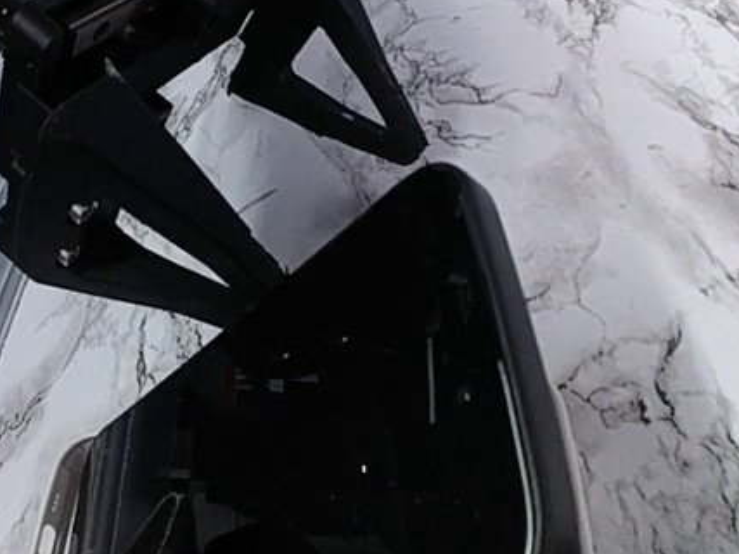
1. distance from camera to the point at (x=502, y=300) in cm? A rough figure will do. Just the number.
9
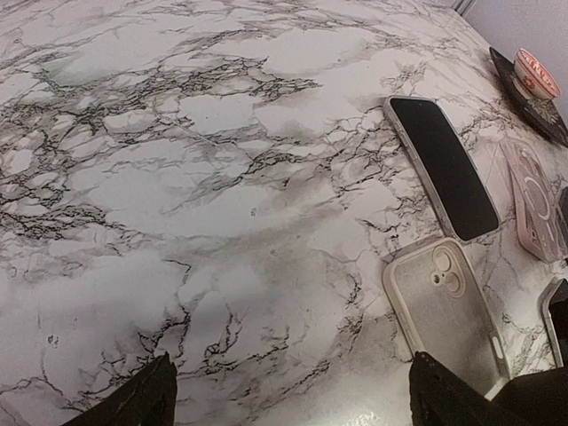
2. distance from camera to the point at (x=148, y=147) in cm? A rough figure will do. Just the number.
18
